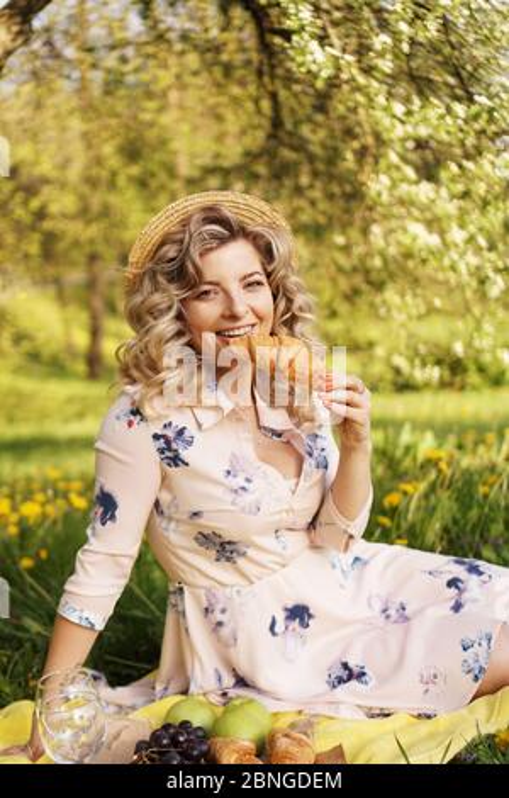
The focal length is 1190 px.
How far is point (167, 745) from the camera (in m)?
2.604
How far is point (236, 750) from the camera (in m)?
2.588
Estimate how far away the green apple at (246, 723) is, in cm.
273.0
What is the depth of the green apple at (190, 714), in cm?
279.1
